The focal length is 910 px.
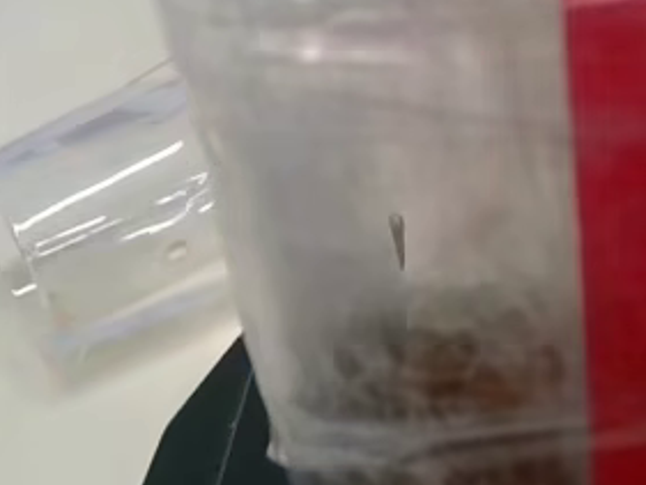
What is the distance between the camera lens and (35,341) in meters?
0.298

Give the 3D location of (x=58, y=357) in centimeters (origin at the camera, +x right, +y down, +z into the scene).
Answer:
(-7.7, 3.3, 29.2)

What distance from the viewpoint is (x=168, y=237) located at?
301 millimetres

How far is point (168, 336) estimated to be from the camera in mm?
293

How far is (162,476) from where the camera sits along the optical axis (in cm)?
7.1

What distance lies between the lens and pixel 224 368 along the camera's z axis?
0.078 m

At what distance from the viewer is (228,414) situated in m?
0.070

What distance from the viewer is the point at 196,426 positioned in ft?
0.244

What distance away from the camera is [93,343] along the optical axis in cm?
29.3

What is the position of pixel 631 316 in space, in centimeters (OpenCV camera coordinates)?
(2.3, 0.6, 6.7)

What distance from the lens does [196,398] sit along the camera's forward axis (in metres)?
0.081
